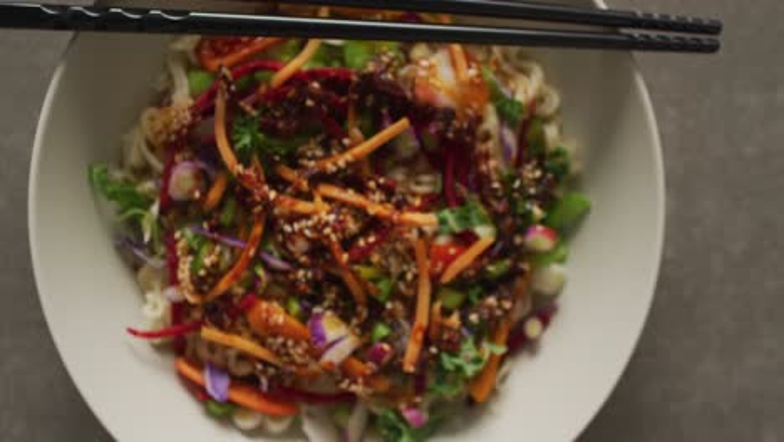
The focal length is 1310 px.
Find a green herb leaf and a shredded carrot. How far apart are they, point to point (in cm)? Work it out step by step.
Green herb leaf: at (119, 193), depth ≈ 42.5 cm
Shredded carrot: at (297, 330), depth ≈ 41.9 cm
Gap across the image ≈ 7.3 cm
Depth gap = 42.5 − 41.9 = 0.6 cm
Total distance = √(gap across the image² + depth gap²) = √(7.3² + 0.6²) = 7.3 cm
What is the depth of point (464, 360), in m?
0.422
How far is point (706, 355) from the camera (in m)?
0.473
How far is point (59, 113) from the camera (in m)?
0.405
